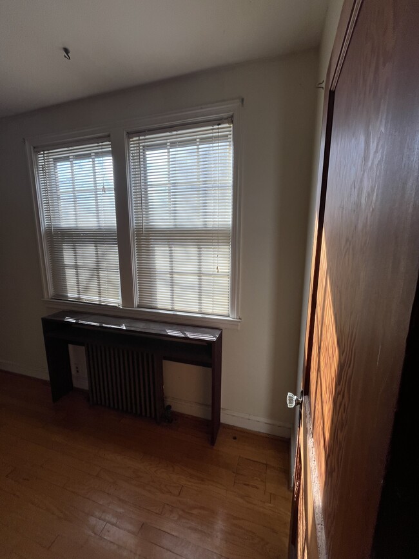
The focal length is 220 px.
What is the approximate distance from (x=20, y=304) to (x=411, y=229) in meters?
3.26

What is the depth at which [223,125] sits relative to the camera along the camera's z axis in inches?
63.1

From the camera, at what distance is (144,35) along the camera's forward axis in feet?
4.23

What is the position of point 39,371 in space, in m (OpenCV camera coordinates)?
(-1.95, 1.05, 2.55)

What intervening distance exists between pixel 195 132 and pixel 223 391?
208cm

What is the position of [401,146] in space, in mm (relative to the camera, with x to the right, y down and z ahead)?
(211, -146, 245)

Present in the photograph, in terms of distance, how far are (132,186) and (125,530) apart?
2278mm

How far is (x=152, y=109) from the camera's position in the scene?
173cm

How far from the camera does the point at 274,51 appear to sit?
1382 millimetres

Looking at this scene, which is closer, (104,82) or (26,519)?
(26,519)

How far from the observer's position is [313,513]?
55 cm

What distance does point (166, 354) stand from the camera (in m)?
1.74

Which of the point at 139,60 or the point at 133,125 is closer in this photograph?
the point at 139,60

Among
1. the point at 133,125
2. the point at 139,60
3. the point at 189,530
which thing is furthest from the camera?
the point at 133,125

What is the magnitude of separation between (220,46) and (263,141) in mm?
586

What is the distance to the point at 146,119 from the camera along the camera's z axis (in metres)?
1.74

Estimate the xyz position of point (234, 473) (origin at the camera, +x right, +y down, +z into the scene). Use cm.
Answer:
(17, 134, 154)

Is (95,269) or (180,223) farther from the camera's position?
(95,269)

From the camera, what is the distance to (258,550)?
1158mm

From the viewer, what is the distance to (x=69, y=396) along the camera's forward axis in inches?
89.9

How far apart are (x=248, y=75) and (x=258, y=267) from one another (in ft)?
4.22

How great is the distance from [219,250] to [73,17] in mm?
1533

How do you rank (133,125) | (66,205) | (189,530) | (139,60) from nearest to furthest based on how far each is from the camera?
1. (189,530)
2. (139,60)
3. (133,125)
4. (66,205)
